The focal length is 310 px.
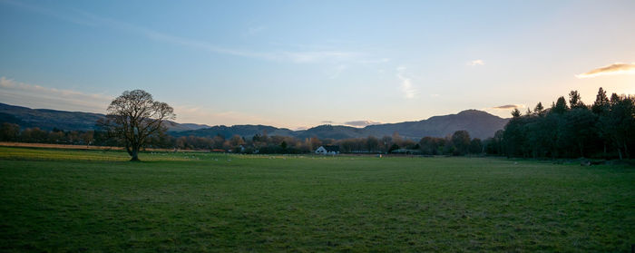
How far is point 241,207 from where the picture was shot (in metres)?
13.0

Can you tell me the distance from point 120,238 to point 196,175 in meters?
19.4

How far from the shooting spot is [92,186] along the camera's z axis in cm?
1722

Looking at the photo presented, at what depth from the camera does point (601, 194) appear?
53.7ft

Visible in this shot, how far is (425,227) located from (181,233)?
7492 mm

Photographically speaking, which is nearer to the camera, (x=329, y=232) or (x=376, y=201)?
(x=329, y=232)

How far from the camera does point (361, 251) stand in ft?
24.7

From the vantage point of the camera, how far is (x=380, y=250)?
25.1 feet

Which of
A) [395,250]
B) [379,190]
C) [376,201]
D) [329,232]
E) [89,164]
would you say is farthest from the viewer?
[89,164]

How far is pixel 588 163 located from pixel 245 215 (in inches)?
2135

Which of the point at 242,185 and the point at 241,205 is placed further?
the point at 242,185

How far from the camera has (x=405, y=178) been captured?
27.0 meters

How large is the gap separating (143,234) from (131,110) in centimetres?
4402

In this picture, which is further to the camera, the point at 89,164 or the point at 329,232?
the point at 89,164

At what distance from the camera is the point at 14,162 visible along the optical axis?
92.4ft

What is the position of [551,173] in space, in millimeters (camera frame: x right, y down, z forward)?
(23660, 4759, 31188)

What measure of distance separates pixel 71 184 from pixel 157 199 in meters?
6.89

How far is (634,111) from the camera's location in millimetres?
50594

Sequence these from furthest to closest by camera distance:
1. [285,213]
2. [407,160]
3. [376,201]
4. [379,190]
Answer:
1. [407,160]
2. [379,190]
3. [376,201]
4. [285,213]

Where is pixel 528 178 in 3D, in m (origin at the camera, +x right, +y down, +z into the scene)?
(18.22, 4.47, 26.70)

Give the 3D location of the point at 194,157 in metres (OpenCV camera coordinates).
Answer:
(-28.33, 7.11, 71.25)

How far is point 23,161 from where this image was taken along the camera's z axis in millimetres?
30281

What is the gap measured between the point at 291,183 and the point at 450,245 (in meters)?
15.1
